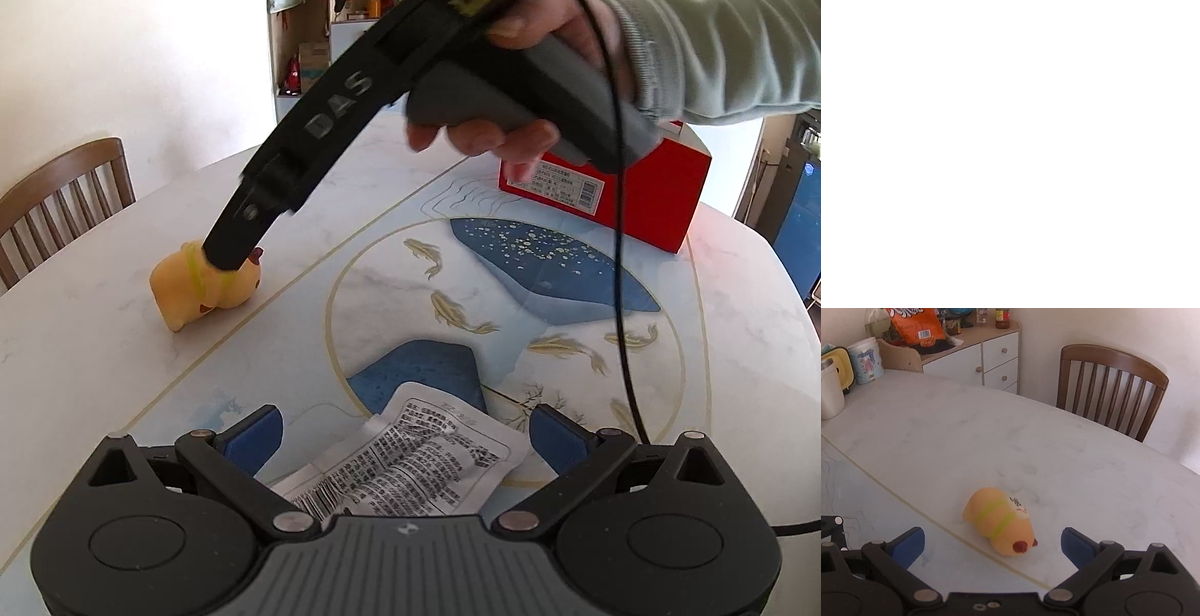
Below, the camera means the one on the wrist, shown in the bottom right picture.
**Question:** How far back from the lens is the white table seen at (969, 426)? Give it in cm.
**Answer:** 37.5 centimeters

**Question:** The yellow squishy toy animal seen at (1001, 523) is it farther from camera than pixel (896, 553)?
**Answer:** yep

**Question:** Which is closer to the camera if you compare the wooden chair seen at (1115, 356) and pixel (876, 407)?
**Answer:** pixel (876, 407)

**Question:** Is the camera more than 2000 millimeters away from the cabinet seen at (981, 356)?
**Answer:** nope

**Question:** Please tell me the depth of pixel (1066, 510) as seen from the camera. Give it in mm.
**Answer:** 261 millimeters

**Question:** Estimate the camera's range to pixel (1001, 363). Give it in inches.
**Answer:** 36.6 inches

